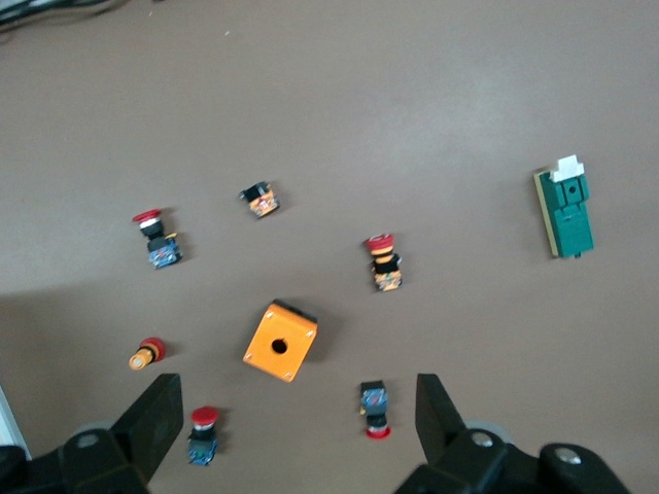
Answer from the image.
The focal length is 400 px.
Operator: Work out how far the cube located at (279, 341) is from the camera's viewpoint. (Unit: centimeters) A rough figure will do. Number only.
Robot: 53
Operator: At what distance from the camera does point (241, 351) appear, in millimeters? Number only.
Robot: 591
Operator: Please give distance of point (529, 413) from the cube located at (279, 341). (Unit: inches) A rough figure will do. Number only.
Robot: 16
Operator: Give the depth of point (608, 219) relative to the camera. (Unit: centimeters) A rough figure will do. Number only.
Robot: 56
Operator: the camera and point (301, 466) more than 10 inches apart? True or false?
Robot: true
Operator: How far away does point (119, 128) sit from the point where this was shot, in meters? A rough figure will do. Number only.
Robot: 0.55
